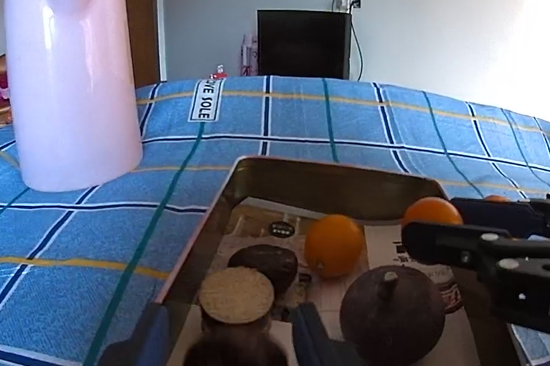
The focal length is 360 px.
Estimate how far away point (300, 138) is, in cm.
40.5
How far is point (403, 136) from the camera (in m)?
0.404
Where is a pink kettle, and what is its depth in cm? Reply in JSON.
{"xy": [71, 79], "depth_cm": 27.6}
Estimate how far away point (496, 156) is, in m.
0.389
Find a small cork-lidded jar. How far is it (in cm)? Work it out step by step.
Pixel: (237, 299)
Edge pixels: (198, 296), (274, 296)
Apparent size = 274 - 198 = 76 px
Actual size ≈ 3.3 cm
Distance = focal length · actual size / apparent size = 360 · 3.3 / 76 = 15.6 cm
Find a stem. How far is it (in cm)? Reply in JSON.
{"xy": [388, 284], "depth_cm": 13.6}
